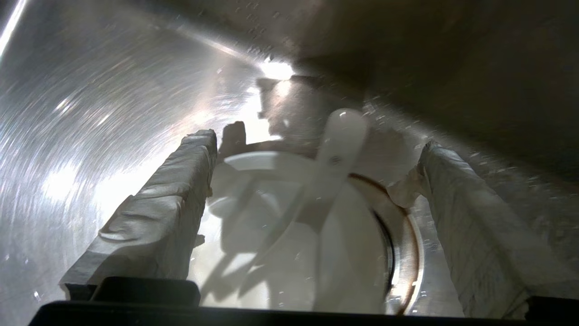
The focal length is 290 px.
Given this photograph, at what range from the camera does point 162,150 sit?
8.45 inches

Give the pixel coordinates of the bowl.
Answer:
(357, 253)

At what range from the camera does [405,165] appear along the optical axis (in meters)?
0.219

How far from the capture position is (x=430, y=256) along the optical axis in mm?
206

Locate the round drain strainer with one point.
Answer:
(407, 253)
